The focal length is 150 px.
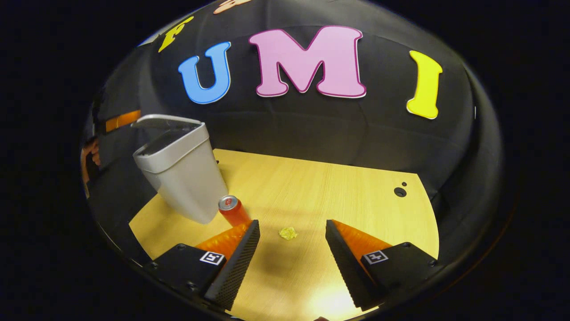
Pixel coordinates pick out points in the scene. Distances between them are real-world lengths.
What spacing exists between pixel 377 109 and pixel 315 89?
20.7 centimetres

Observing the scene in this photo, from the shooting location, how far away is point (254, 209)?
0.409 meters

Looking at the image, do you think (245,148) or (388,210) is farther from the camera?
(245,148)

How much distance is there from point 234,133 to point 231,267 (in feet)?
2.093

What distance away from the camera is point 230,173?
0.562 meters

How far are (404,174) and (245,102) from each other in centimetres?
77.3

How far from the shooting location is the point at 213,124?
1.999 ft

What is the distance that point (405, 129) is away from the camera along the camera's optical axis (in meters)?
0.348

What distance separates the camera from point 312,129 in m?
0.494

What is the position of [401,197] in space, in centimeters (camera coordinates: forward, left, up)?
(40.3, -44.5, -14.7)

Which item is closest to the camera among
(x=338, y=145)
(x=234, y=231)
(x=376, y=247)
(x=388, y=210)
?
(x=376, y=247)

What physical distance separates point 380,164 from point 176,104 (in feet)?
3.485

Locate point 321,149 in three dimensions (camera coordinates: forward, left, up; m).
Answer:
(0.550, -0.140, 0.065)

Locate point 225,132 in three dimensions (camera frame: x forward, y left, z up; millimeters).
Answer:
(628, 291, 172)

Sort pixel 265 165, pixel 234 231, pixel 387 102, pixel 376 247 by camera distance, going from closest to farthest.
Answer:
pixel 376 247
pixel 234 231
pixel 387 102
pixel 265 165

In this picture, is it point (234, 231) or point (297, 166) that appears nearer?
point (234, 231)

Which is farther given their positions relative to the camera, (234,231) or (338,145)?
(338,145)

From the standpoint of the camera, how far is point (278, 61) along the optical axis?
328mm

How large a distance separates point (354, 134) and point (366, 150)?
0.095 m

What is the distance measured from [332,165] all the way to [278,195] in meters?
0.274

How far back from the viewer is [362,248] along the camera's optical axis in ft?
0.260

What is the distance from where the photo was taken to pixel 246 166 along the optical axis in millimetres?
598

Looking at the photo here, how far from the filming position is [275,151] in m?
0.633
